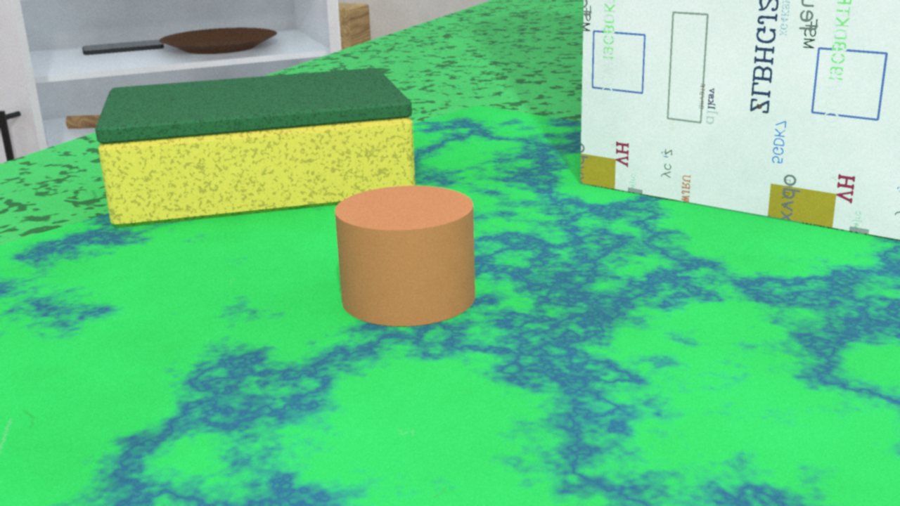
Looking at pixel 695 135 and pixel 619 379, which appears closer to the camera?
pixel 619 379

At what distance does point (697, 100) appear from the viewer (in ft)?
1.106

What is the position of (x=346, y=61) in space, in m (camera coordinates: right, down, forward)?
(-0.068, -0.126, 0.642)

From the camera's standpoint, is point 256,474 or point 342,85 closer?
point 256,474

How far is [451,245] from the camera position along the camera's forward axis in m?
0.260

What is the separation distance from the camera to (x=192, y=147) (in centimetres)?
34.1

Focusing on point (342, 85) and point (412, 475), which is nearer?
point (412, 475)

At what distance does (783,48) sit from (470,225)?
127 mm

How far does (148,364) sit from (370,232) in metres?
0.066

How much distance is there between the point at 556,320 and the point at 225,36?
1.832m

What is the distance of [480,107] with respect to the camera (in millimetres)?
505

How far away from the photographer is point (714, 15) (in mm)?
324

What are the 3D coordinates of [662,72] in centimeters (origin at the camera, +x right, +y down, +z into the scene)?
(7.5, -6.3, 34.2)

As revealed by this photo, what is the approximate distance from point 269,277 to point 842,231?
18.7 centimetres

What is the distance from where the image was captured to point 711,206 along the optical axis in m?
0.346

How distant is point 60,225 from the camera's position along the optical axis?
0.351 m

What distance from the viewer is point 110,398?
0.762 ft
